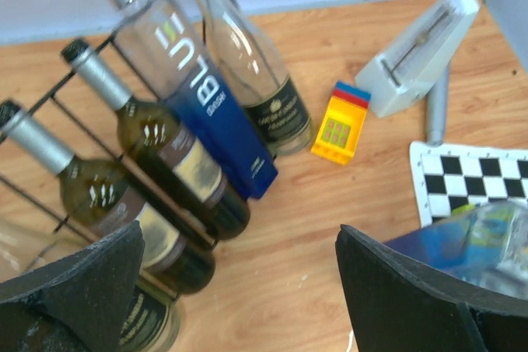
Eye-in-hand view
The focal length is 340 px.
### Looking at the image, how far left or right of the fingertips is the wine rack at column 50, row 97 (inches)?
7.1 in left

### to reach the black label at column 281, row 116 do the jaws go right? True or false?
true

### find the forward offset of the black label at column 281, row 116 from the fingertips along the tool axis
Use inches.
11.3 in

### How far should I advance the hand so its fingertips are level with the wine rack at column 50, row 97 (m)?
0.185 m

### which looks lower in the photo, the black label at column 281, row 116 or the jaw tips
the jaw tips

